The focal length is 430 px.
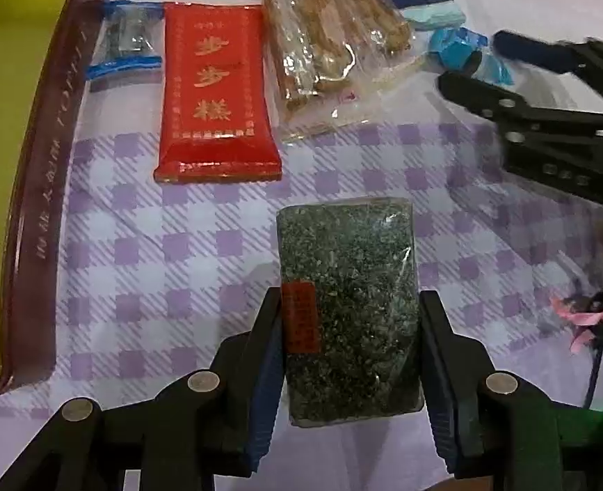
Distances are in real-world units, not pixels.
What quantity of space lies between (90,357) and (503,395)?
177 millimetres

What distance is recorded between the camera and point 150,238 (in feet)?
0.640

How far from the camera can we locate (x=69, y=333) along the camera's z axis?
0.597 feet

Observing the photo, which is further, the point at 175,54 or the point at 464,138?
the point at 464,138

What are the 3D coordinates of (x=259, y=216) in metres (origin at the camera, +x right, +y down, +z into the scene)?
(-0.021, -0.014, 0.207)

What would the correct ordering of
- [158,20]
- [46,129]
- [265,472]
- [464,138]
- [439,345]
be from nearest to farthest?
[439,345] → [46,129] → [265,472] → [158,20] → [464,138]

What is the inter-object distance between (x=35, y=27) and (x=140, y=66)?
89mm

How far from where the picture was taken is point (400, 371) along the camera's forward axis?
10.6 cm

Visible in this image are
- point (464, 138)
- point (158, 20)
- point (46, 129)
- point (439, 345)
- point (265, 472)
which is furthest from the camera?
point (464, 138)

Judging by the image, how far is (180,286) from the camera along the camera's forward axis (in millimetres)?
194

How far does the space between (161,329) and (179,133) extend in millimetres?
92

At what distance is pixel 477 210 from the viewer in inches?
9.07

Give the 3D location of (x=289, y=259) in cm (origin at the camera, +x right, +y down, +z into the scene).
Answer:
(-0.3, 0.4, 10.9)

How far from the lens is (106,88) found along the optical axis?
7.98 inches

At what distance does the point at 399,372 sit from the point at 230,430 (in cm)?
4.9

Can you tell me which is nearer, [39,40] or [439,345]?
[439,345]

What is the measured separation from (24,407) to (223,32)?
0.221 metres

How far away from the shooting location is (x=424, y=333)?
0.335 feet

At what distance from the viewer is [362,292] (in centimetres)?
10.7

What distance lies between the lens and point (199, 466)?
64 mm

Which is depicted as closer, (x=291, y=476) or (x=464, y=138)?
(x=291, y=476)

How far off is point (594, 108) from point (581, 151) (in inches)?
6.24

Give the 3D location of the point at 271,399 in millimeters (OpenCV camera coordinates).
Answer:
(-7, 34, 91)
